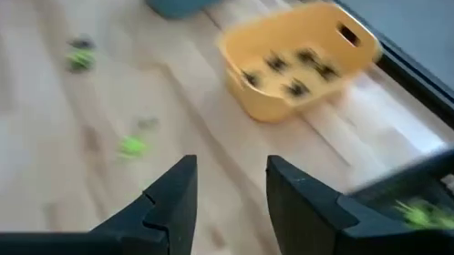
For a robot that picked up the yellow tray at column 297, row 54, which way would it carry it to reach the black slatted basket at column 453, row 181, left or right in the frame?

right

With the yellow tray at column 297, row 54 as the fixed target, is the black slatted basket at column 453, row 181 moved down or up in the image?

up

